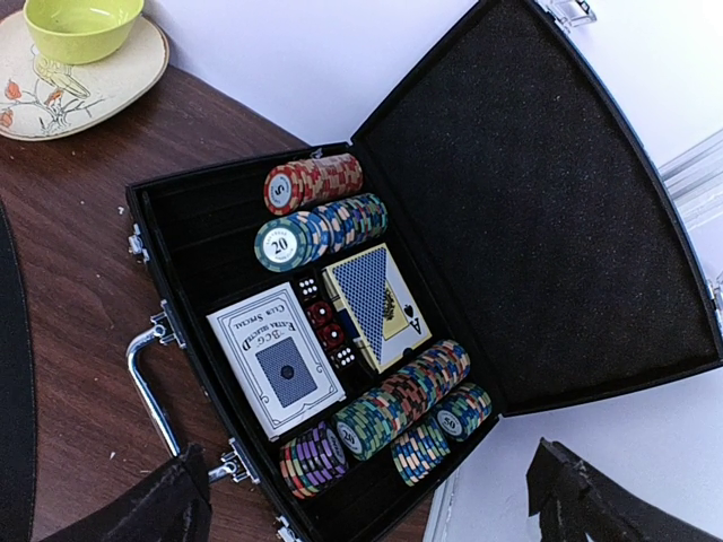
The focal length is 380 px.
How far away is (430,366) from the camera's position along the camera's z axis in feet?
0.944

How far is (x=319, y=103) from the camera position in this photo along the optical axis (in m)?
0.333

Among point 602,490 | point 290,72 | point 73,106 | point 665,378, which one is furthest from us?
point 290,72

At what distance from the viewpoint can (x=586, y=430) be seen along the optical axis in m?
0.265

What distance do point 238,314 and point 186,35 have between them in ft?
0.907

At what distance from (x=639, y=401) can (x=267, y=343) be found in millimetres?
285

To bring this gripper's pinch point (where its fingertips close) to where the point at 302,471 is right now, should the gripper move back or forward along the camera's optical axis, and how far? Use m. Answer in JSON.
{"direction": "forward", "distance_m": 0.117}

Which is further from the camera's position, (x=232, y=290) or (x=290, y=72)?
(x=290, y=72)

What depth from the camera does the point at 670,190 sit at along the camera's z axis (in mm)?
274

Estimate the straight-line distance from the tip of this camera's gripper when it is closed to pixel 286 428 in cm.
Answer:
15.5

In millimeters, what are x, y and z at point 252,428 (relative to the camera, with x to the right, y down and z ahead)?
(-68, 95, 206)

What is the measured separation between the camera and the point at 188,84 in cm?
31.6

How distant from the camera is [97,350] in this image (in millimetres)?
203

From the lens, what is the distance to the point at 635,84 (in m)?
0.230

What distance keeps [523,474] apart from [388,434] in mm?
160

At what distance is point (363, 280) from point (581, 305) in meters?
0.170

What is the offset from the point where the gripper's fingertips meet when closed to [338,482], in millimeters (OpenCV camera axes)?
(-21, 89, 136)

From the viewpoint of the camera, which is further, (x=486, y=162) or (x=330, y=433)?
(x=486, y=162)

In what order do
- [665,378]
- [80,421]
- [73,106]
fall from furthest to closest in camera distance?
[73,106] → [665,378] → [80,421]

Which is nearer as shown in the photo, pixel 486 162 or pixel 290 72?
pixel 486 162

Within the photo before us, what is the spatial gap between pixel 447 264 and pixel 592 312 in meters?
0.129

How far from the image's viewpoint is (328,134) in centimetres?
35.9

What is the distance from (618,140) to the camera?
198 mm

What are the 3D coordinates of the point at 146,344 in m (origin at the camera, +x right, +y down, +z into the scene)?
(-0.138, 0.048, 0.209)

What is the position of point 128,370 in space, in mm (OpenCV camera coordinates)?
(-155, 67, 210)

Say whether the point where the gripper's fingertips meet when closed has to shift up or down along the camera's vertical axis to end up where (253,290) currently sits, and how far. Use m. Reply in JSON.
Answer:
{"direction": "up", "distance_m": 0.039}

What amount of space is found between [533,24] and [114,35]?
32.4 centimetres
